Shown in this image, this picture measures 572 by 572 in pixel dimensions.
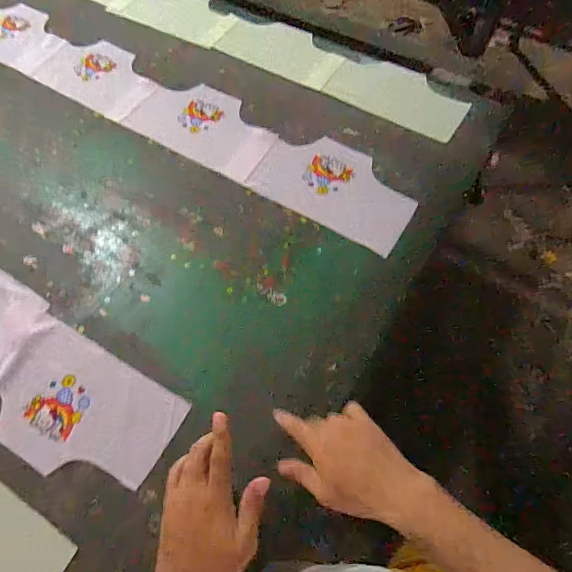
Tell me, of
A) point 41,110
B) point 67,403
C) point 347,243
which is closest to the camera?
point 67,403

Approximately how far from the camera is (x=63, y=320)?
2.083ft

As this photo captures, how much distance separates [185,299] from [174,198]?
19.6 centimetres

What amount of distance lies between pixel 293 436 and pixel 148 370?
0.245 metres

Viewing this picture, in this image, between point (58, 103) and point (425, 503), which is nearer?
point (425, 503)

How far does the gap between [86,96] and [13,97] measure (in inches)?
5.98

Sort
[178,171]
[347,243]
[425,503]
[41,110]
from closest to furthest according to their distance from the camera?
[425,503] < [347,243] < [178,171] < [41,110]

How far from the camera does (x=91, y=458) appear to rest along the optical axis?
548mm

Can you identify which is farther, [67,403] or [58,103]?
[58,103]

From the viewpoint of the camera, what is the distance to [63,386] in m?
0.590

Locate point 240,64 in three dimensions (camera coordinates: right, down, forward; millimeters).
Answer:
(-92, -452, 852)

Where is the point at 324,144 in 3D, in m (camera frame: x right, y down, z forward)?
(0.070, -0.257, 0.758)

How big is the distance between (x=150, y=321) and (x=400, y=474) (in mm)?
406

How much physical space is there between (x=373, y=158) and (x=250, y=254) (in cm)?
28.3

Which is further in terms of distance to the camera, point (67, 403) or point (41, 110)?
point (41, 110)

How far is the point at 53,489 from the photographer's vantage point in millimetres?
529

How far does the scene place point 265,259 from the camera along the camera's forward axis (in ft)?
2.197

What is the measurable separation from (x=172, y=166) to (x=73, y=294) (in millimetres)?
279

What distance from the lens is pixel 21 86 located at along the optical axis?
0.859 metres

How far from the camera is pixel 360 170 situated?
728 millimetres

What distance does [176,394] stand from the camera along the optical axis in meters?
0.587

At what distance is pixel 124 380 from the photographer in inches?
23.50

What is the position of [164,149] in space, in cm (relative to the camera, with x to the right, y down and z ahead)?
(-22.5, -25.3, 77.2)
